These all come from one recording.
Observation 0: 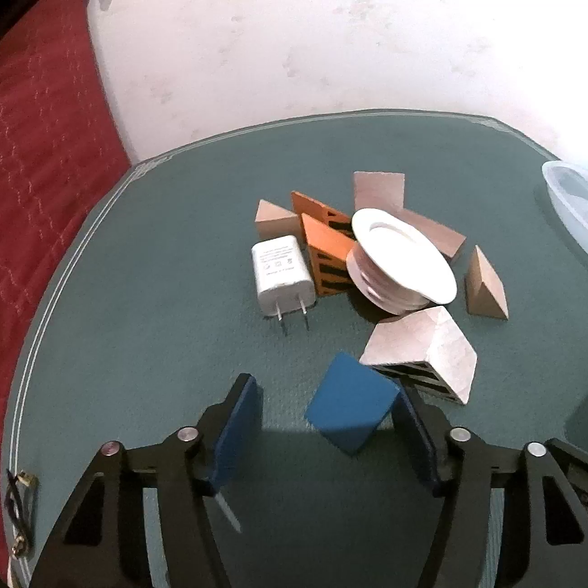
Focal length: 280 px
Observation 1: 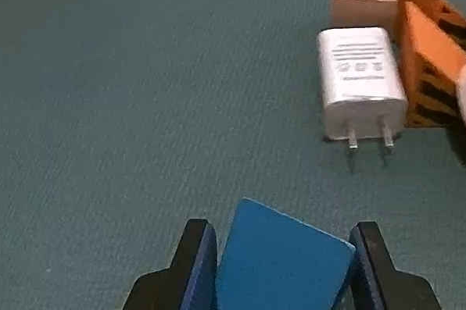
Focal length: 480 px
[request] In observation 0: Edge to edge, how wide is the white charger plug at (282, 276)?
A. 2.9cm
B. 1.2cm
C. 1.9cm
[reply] A
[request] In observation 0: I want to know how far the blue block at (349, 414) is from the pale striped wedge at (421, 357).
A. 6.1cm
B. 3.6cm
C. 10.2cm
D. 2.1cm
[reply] B
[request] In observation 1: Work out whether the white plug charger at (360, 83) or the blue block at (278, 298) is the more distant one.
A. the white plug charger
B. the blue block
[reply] A
